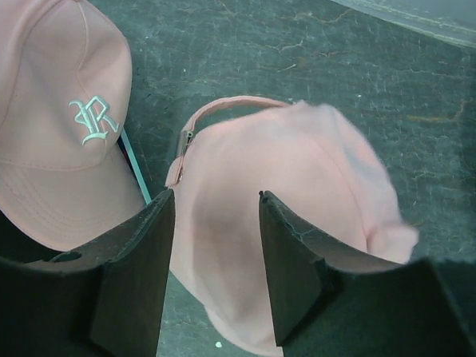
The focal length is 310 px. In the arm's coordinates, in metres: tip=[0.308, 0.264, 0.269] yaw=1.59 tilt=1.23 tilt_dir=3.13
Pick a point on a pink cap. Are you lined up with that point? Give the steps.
Pink cap: pixel (49, 61)
Where the gripper would land, going straight down: (212, 213)
Offset right in the image ≈ -0.126 m
Offset up in the image ≈ 0.123 m
Image right, in the arm's axes = (cos(yaw), sin(yaw)) = (cos(1.59), sin(1.59)) = (-0.019, 1.000)
Image up, in the arm's axes = (-sin(yaw), cos(yaw)) = (-1.000, -0.019)
Move = offset right * image right + offset up * image up = -0.126 * (-0.019, 1.000) + 0.123 * (-1.000, -0.019) = (-0.121, -0.128) m
New position = tip + move = (0.308, 0.264) + (-0.121, -0.128) = (0.187, 0.136) m
Length of the move = sqrt((-0.121)^2 + (-0.128)^2) = 0.176 m
Lined up (within 0.02 m)? 0.176 >= 0.02, so no
